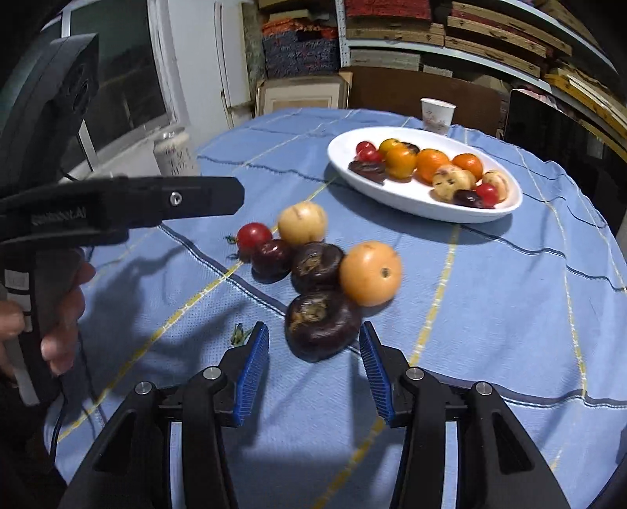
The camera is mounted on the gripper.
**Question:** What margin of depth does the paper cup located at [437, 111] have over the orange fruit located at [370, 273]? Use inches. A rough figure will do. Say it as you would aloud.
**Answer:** Eight inches

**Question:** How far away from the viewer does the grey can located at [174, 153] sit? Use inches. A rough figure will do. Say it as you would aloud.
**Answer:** Eleven inches

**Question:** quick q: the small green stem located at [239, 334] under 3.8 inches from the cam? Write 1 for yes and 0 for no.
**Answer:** 0

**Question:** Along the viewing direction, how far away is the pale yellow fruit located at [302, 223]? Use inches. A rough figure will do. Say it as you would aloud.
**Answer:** Seven inches

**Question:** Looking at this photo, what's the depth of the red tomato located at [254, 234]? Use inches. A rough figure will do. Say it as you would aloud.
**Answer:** Seven inches

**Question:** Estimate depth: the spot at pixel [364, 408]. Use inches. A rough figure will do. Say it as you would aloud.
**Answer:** Five inches

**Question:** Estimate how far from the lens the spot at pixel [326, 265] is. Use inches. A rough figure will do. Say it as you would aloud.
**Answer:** Six inches

